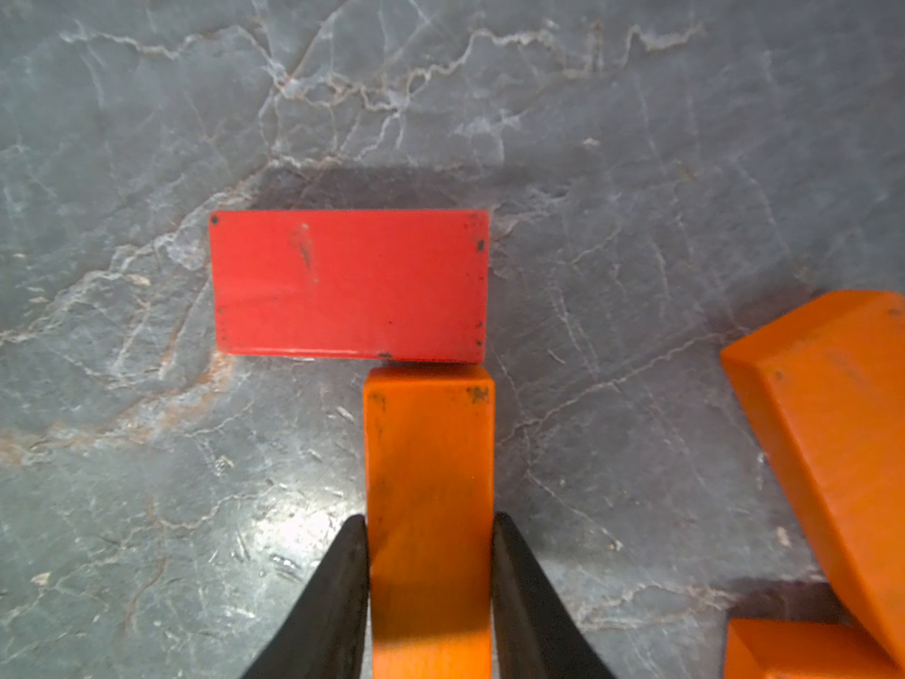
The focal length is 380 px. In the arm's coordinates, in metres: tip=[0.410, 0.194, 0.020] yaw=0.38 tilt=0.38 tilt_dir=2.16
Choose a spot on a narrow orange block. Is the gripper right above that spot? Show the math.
Narrow orange block: pixel (428, 446)
Going straight down, the gripper lands at: (433, 545)
Offset right in the picture ≈ -0.001 m
Offset up in the picture ≈ 0.027 m
Picture right, in the arm's axes = (cos(yaw), sin(yaw)) = (cos(0.38), sin(0.38)) = (0.929, 0.371)
Picture up, in the arm's axes = (-sin(yaw), cos(yaw)) = (-0.371, 0.929)
Move = offset right × picture right + offset up × picture up = -0.001 × (0.929, 0.371) + 0.027 × (-0.371, 0.929) = (-0.011, 0.025) m
New position = tip + move = (0.410, 0.194) + (-0.011, 0.025) = (0.399, 0.219) m
Length of the move = √((-0.011)² + 0.025²) = 0.027 m
Lined up (within 0.02 m)? 0.027 ≥ 0.02, so no
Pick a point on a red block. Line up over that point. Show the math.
Red block: pixel (349, 285)
Going straight down, the gripper lands at: (433, 545)
Offset right in the picture ≈ -0.018 m
Offset up in the picture ≈ 0.060 m
Picture right, in the arm's axes = (cos(yaw), sin(yaw)) = (cos(0.38), sin(0.38)) = (0.929, 0.371)
Picture up, in the arm's axes = (-sin(yaw), cos(yaw)) = (-0.371, 0.929)
Move = offset right × picture right + offset up × picture up = -0.018 × (0.929, 0.371) + 0.060 × (-0.371, 0.929) = (-0.039, 0.049) m
New position = tip + move = (0.410, 0.194) + (-0.039, 0.049) = (0.371, 0.243) m
Length of the move = √((-0.039)² + 0.049²) = 0.063 m
Already lined up (within 0.02 m)? 0.063 ≥ 0.02, so no
